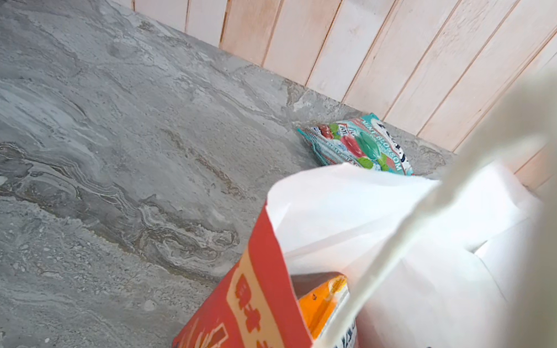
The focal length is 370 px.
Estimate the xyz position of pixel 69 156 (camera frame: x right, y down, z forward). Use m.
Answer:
(-0.209, -0.014, 0.423)

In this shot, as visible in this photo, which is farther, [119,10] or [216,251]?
[119,10]

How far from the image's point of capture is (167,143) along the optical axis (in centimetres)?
46.8

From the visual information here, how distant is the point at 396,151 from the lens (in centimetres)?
53.3

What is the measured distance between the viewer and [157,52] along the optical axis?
1.808 ft

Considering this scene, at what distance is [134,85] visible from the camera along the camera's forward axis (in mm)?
504

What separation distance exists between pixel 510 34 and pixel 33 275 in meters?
0.615

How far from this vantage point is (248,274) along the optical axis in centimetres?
12.3

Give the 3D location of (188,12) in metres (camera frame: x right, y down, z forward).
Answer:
(-0.120, -0.207, 0.571)

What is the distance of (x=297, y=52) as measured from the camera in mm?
580

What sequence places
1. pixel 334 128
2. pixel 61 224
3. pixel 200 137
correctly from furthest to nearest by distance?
pixel 334 128 > pixel 200 137 > pixel 61 224

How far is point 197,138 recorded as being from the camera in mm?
486

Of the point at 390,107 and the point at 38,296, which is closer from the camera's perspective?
the point at 38,296

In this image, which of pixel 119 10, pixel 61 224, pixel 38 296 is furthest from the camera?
pixel 119 10

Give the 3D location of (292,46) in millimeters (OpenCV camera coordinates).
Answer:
(25, -174, 574)

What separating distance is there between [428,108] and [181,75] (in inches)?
14.98

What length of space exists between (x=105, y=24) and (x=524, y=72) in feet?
1.953

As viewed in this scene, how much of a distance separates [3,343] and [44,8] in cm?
39.1

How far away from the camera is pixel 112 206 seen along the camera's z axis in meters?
0.403

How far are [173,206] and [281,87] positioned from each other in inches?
10.29

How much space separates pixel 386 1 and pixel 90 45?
0.381 metres

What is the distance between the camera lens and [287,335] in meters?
0.101

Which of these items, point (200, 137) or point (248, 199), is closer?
point (248, 199)
